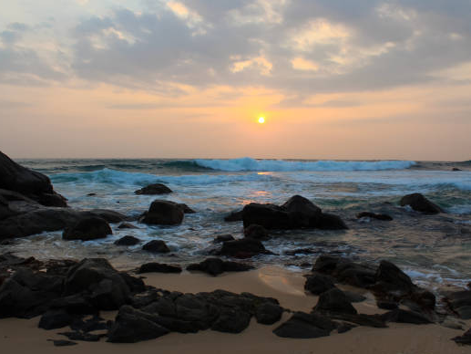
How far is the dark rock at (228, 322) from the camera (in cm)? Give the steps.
Opposite edges: (216, 319), (249, 323)
Real span: about 29.9 cm
Span in pixels = sqrt((249 - 216)^2 + (323 - 319)^2) = 33 px
Focal length: about 360 px
Distance = focal length * real span / span in pixels = 360 * 29.9 / 33 = 326.2 cm
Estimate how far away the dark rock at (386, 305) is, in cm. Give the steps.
Opposite edges: (376, 304), (398, 306)
Real span: about 23.4 cm
Span in pixels = sqrt((398 - 376)^2 + (306 - 304)^2) = 22 px
Distance = focal length * real span / span in pixels = 360 * 23.4 / 22 = 382.9 cm
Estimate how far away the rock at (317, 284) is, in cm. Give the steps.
Opposite edges: (303, 285), (335, 285)
Real span: about 37.2 cm
Span in pixels = 335 - 303 = 32 px
Distance = focal length * real span / span in pixels = 360 * 37.2 / 32 = 418.5 cm
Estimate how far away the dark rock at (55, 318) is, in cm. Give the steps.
Opposite edges: (37, 323), (71, 317)
Real span: about 30.2 cm
Span in pixels = sqrt((71 - 37)^2 + (323 - 317)^2) = 35 px
Distance = focal length * real span / span in pixels = 360 * 30.2 / 35 = 310.6 cm
